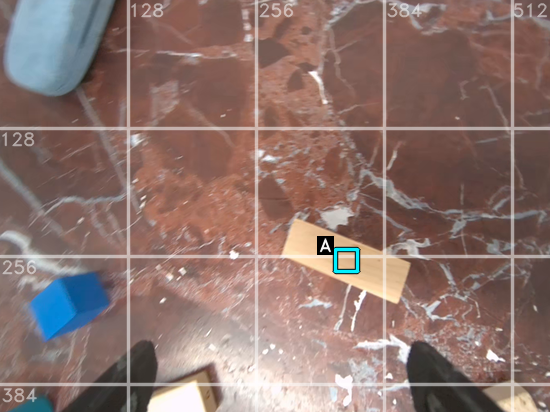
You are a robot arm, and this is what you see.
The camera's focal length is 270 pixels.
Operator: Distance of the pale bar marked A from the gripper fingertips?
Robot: 89 mm.
